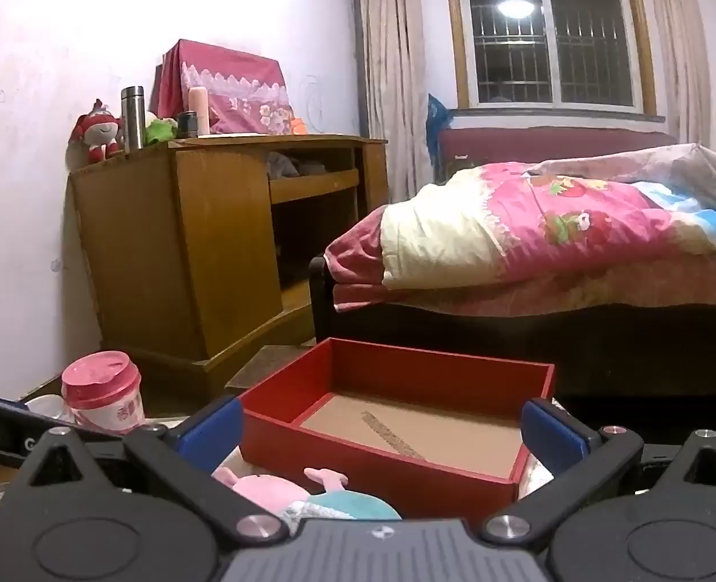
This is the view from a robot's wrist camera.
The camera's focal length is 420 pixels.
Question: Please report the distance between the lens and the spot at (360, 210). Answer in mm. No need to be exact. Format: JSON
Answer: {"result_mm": 1759}

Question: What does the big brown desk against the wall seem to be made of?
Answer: It seems to be made of wood.

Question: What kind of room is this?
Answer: A bedroom

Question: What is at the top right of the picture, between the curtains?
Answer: A window with bars

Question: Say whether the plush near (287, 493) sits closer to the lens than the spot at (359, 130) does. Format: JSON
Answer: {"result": true}

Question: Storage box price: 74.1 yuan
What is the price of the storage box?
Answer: The storage box costs 74.1 yuan.

